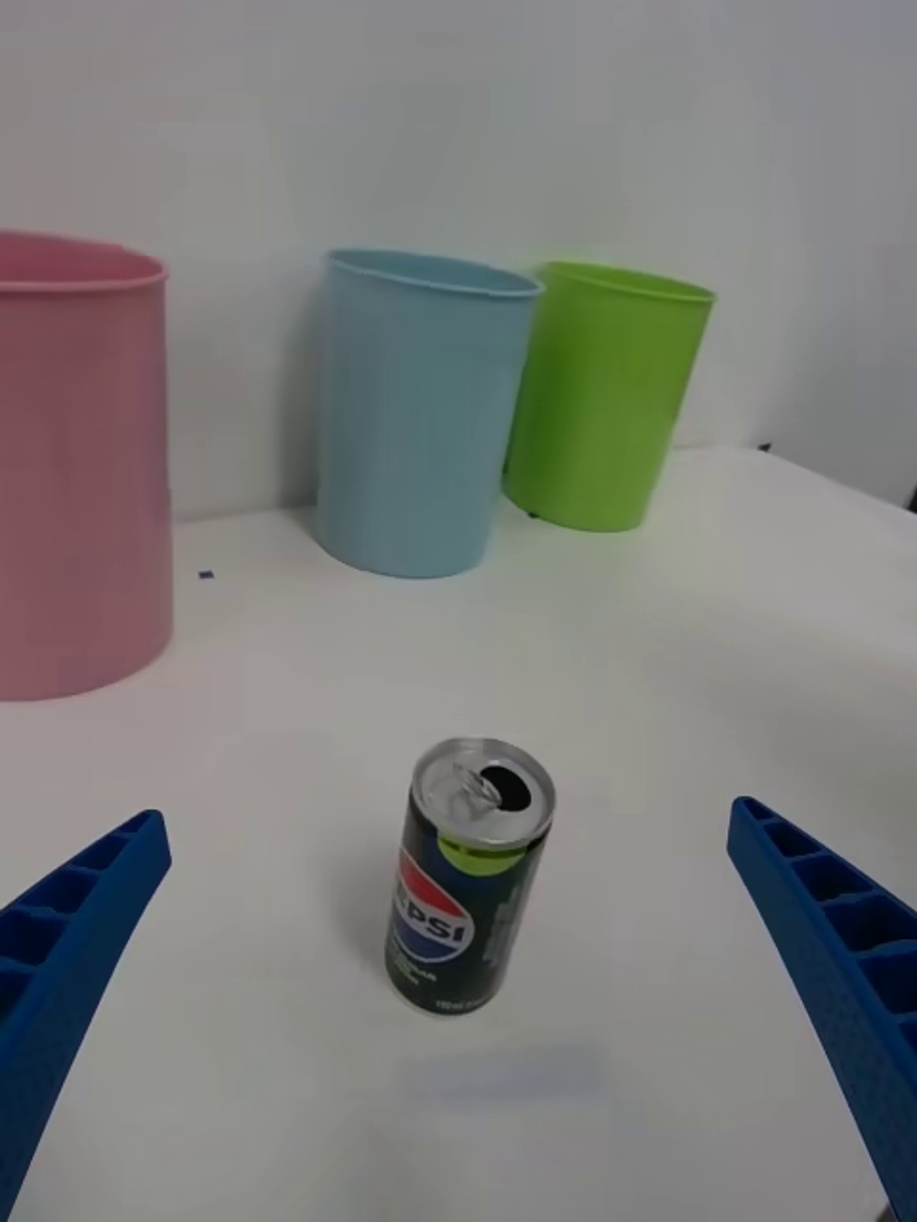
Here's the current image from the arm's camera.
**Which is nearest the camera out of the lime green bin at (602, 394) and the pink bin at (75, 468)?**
The pink bin is nearer.

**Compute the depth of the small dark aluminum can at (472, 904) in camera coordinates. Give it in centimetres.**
Around 26.2 centimetres.

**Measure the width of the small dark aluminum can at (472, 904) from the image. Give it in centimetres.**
Approximately 4.9 centimetres.

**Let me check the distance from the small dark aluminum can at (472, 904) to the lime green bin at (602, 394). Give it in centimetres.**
Estimated: 53.0 centimetres.

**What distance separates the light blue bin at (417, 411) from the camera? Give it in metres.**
Somewhere near 0.541 metres.

